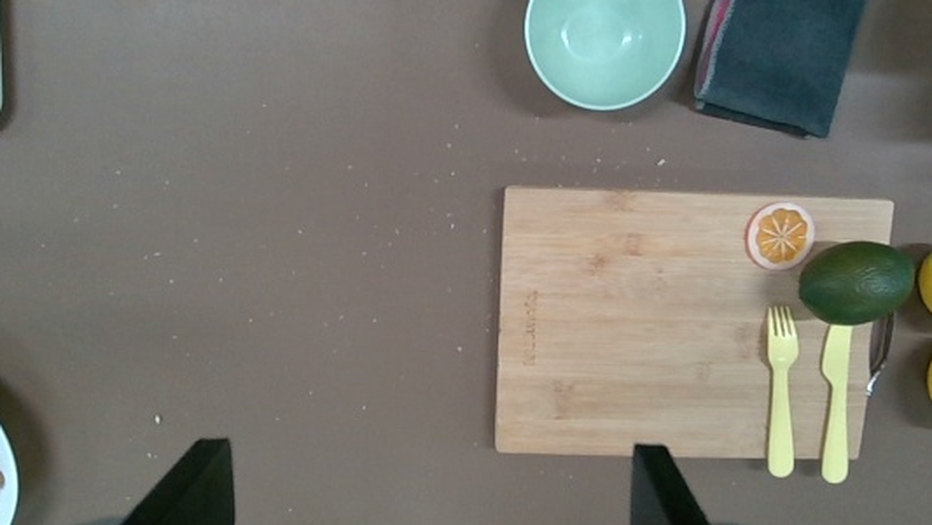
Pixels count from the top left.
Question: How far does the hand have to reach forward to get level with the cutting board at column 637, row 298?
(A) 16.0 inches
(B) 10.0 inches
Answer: A

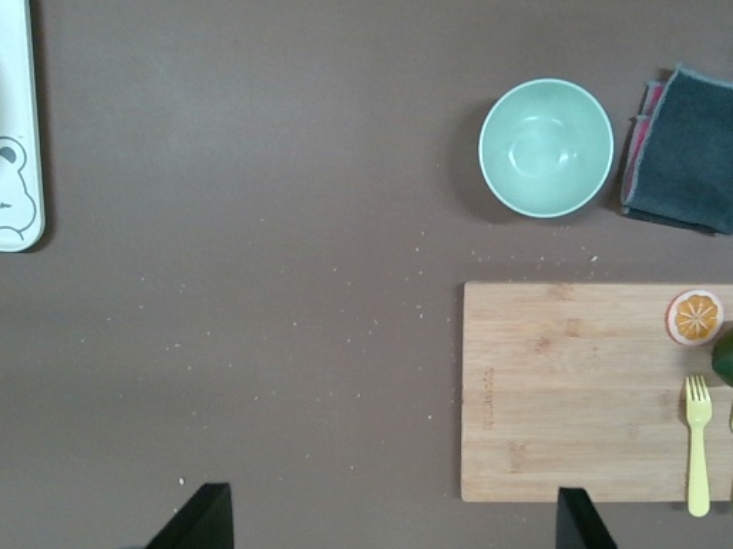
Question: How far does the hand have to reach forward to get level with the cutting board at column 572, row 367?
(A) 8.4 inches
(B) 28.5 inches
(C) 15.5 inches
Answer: C

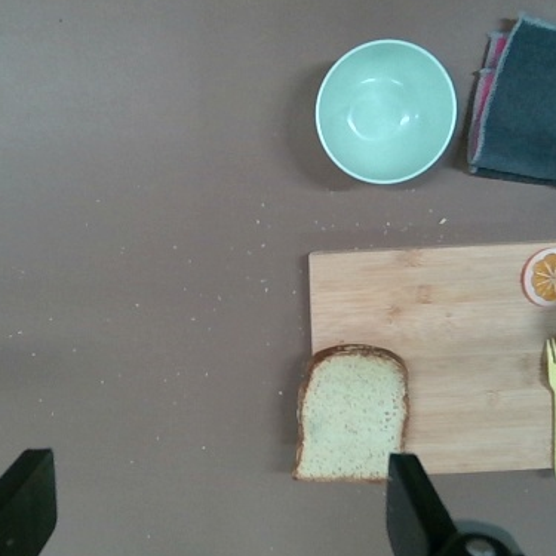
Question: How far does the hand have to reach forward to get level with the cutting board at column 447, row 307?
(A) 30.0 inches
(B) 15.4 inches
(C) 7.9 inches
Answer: B

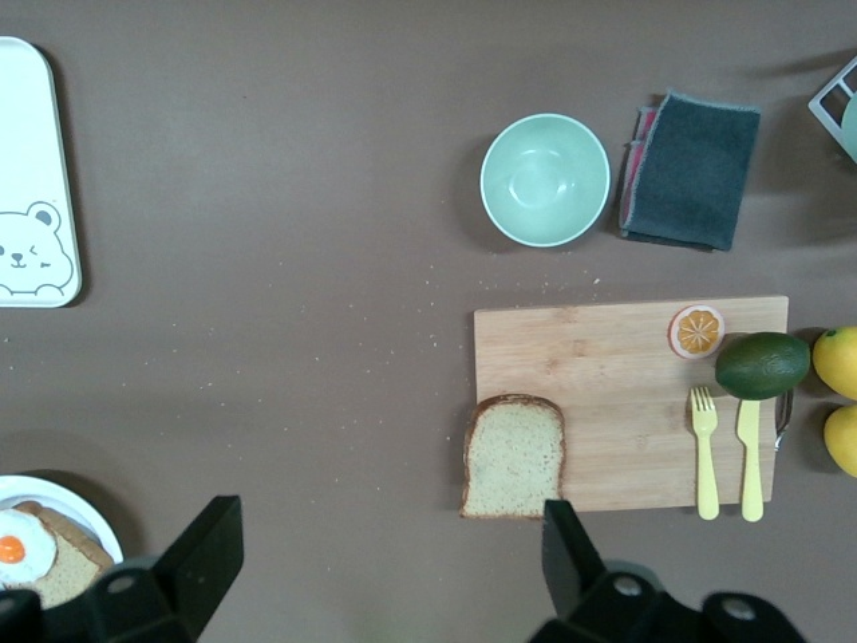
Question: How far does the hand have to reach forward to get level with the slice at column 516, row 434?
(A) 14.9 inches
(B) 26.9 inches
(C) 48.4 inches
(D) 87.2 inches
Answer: A

